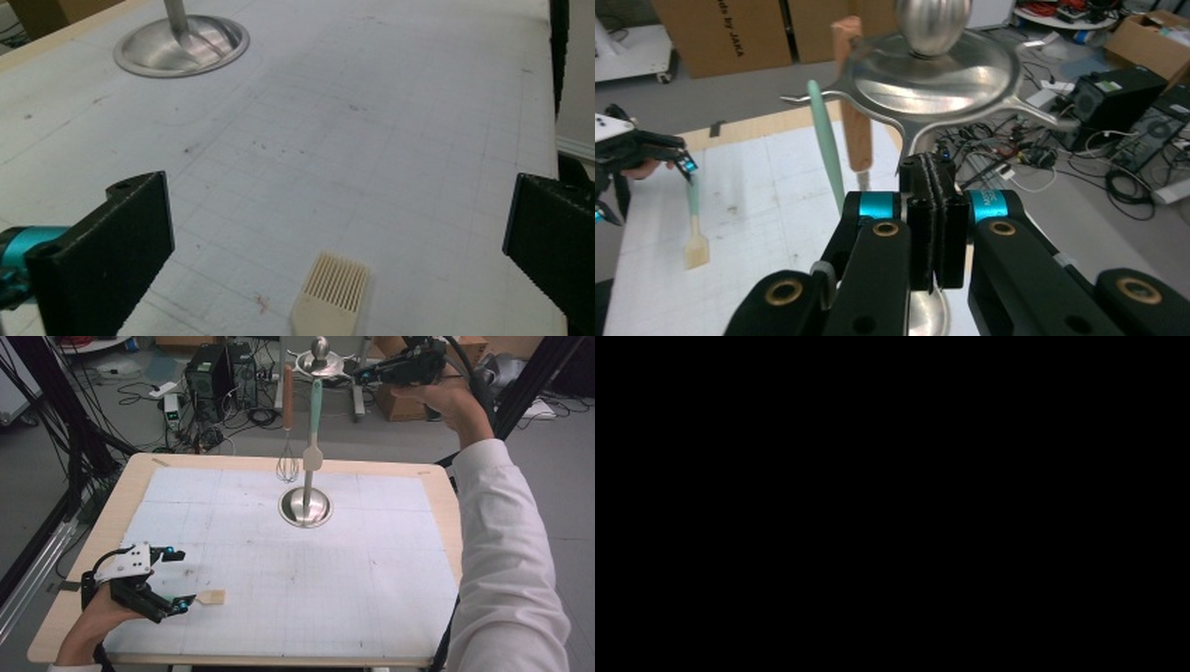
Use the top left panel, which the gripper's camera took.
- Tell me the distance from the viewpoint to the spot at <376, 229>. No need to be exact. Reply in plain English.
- From where the picture was taken, the spot at <376, 229> is about 22 centimeters away.
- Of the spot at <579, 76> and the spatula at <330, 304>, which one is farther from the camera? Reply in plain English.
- Of the spatula at <330, 304> and the spot at <579, 76>, the one sitting further away is the spot at <579, 76>.
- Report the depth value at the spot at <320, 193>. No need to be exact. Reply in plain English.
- The spot at <320, 193> appears at a camera distance of 24 centimeters.
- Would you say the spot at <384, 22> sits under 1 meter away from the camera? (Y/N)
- Y
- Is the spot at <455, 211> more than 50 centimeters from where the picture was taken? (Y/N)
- N
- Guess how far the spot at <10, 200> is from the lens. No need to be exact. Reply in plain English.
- The distance between the lens and the spot at <10, 200> is 24 centimeters.
